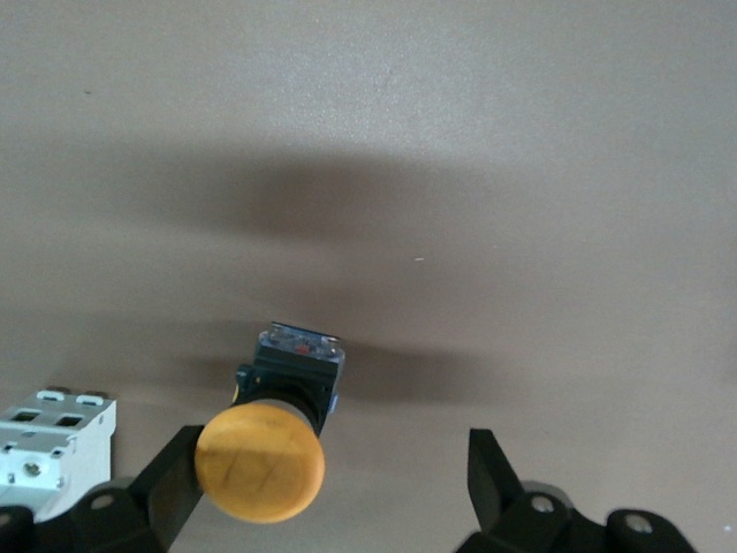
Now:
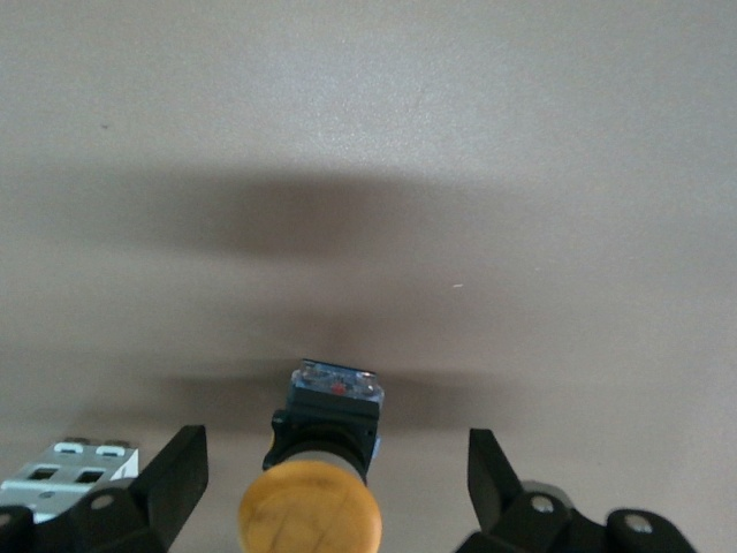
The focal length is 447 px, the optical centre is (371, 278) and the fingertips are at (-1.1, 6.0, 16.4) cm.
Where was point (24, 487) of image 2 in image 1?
[7, 427]
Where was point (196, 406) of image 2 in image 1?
[172, 362]
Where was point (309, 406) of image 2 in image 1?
[272, 363]
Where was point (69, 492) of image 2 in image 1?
[49, 433]
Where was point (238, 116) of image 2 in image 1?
[216, 89]
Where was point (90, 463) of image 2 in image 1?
[70, 410]
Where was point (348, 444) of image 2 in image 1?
[304, 397]
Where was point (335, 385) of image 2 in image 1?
[299, 346]
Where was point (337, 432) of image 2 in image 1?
[296, 386]
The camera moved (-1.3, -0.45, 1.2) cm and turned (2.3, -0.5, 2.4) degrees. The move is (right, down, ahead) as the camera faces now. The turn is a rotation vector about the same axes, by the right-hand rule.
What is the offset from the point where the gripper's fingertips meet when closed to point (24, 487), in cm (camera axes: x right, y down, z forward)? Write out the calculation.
Same point in image 1: (7, 427)
Lens distortion: small
Without the rotation = (7, 427) rotated by (-2.3, 0.5, -2.4) degrees = (15, 461)
Parallax in y = 461 - 487 = -26 px
Pixels from centre = 461 - 278 = 183 px
Depth = (focal length × move down - pixels from centre × move ahead) / parallax = (447 × (-0.45) - 183 × 1.2) / (-26) = (-201.15 - 219.6) / (-26) = -420.75 / (-26) = 16.2 cm
Right of the camera ≈ -12.7 cm
Down from the camera ≈ 7.7 cm
Offset = (right, down, depth) - fingertips = (-12.7, 7.7, 16.2) - (-1.1, 6.0, 16.4) = (-11.6, 1.7, -0.2) cm
Would closing now pinch that exact spot? no
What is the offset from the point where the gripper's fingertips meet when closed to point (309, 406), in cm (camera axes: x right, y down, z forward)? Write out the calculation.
Same point in image 1: (272, 363)
Lens distortion: small
Without the rotation = (272, 363) rotated by (-2.3, 0.5, -2.4) degrees = (279, 386)
Parallax in x = 279 - 309 = -30 px
Pixels from centre = 279 - 371 = -92 px
Depth = (focal length × move right - pixels from centre × move ahead) / parallax = (447 × (-1.3) - (-92) × 1.2) / (-30) = (-581.1 - (-110.4)) / (-30) = -470.7 / (-30) = 15.7 cm
Right of the camera = (x - centre x) × depth / focal length = (309 - 371) × 15.7 / 447 = -2.2 cm
Down from the camera = (y - centre y) × depth / focal length = (406 - 278) × 15.7 / 447 = 4.5 cm
Offset = (right, down, depth) - fingertips = (-2.2, 4.5, 15.7) - (-1.1, 6.0, 16.4) = (-1.1, -1.5, -0.7) cm
Would closing now pinch that exact spot? maybe
